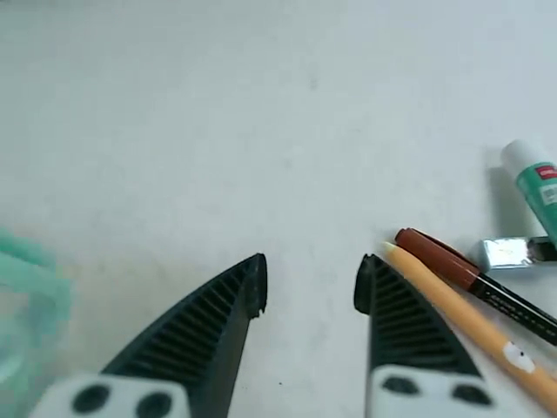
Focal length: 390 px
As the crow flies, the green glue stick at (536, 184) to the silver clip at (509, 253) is 0.035 metres.
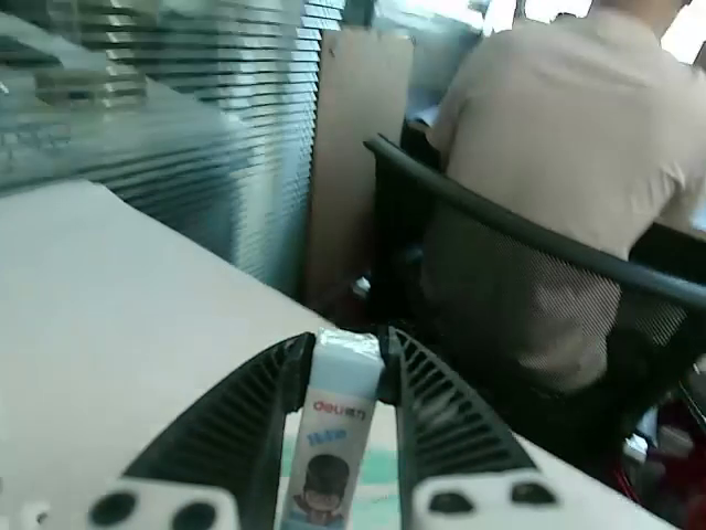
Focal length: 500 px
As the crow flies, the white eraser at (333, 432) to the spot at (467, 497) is 0.059 metres.
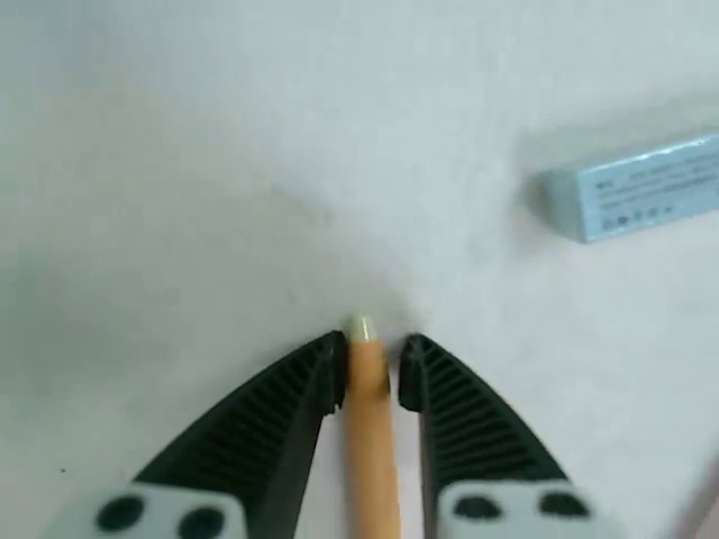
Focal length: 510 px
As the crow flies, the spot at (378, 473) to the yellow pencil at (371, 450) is 0.007 metres.
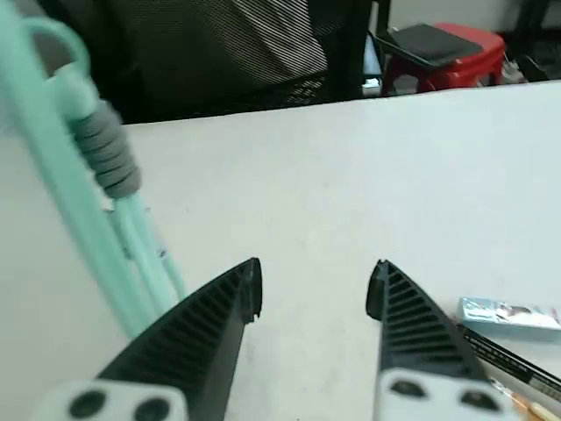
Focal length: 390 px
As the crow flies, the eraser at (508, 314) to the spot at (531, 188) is 0.150 metres.
